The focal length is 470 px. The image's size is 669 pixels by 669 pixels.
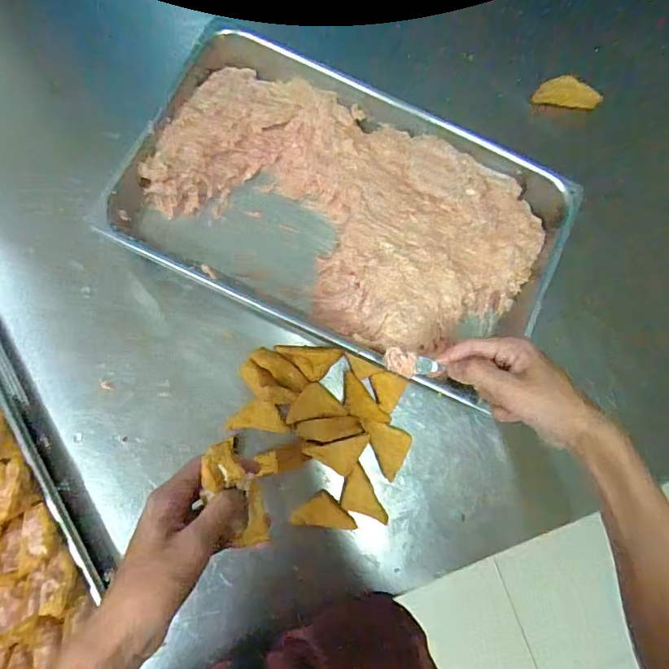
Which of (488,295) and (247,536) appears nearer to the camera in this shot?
(247,536)

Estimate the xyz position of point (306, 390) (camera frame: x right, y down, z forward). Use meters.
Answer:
(-0.035, 0.069, 0.581)

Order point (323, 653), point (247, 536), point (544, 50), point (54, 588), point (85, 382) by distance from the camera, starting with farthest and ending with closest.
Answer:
point (544, 50) → point (85, 382) → point (54, 588) → point (323, 653) → point (247, 536)

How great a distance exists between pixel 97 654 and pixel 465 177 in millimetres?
610

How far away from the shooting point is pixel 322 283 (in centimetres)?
59.8

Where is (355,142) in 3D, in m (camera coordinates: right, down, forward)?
(0.028, -0.258, 0.627)

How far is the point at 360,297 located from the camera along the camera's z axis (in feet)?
1.888

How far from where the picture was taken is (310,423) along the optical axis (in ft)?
1.900

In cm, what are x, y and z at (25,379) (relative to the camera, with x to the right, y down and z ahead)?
(-39.4, 5.8, 59.5)

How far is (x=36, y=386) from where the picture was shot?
1.932ft

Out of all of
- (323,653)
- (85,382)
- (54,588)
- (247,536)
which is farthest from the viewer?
(85,382)

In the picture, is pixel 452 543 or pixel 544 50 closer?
pixel 452 543

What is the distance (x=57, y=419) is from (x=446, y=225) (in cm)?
54.9

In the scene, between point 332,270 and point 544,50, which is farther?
point 544,50

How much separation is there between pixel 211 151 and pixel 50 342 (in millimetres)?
321

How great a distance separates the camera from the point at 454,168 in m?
0.615

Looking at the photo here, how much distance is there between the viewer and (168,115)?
58.8 centimetres

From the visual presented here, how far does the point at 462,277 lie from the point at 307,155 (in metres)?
0.261

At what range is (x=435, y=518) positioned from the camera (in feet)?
1.964

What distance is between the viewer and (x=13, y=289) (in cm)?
60.9

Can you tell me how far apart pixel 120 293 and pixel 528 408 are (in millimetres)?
506

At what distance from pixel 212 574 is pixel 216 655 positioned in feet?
0.289

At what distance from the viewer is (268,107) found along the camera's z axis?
61.7 centimetres
